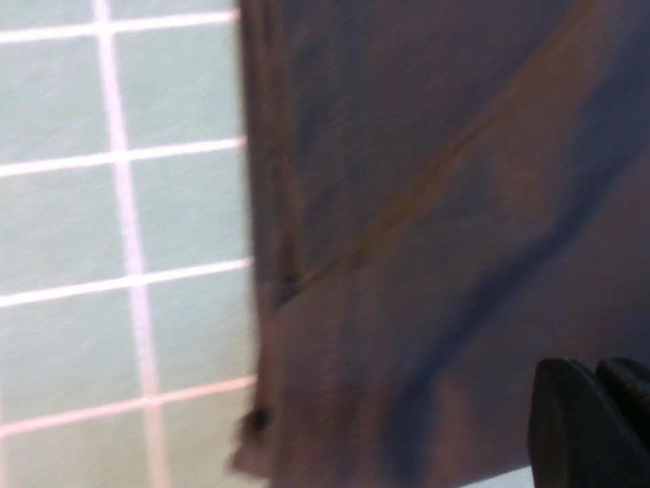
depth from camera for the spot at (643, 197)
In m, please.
roughly 0.219 metres

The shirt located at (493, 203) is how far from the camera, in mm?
roughly 211 millimetres

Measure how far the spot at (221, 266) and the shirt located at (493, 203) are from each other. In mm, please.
roughly 96 millimetres

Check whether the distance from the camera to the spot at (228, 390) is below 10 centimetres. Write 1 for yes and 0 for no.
0

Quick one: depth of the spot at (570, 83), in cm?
roughly 21.3 centimetres

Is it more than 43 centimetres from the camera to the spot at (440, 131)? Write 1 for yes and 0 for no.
0

